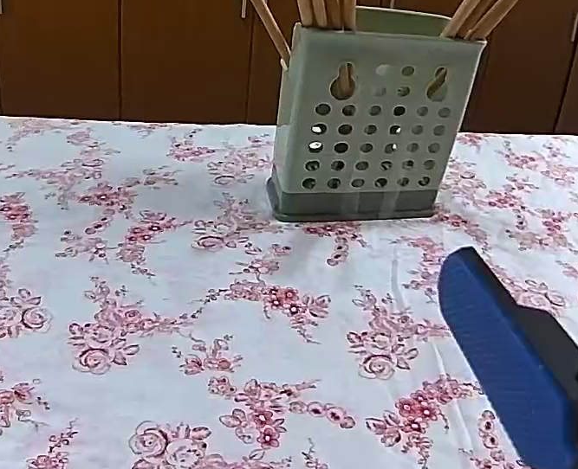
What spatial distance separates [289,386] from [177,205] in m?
0.172

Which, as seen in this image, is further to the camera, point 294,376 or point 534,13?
point 534,13

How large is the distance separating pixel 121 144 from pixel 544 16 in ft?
5.417

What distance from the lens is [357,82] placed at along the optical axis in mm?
329

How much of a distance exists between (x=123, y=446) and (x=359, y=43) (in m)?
0.258

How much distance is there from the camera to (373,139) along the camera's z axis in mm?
361

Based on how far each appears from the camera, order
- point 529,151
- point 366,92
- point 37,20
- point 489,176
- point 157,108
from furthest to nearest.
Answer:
point 157,108, point 37,20, point 529,151, point 489,176, point 366,92

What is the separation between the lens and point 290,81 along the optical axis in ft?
1.109

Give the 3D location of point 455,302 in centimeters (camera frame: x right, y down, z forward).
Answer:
(3.8, 1.7, 11.9)

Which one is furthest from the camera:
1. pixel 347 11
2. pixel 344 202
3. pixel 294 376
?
pixel 344 202

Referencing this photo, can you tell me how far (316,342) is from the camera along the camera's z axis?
29.6 cm

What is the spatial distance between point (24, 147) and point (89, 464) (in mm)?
296

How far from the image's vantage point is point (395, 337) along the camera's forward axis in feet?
1.001

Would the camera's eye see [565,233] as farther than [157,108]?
No

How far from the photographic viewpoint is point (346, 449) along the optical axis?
0.241 m

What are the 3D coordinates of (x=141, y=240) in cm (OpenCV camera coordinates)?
(-9.7, 0.6, 34.7)

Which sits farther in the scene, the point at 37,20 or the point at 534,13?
the point at 534,13

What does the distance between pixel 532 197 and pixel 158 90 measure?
1.266m

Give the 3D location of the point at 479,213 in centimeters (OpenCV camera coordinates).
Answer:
(15.8, -1.1, 42.6)

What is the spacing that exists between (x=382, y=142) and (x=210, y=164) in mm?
147

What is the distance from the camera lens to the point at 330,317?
0.314 meters

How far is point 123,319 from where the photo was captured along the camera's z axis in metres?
0.288

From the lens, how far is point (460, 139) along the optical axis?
0.538 m
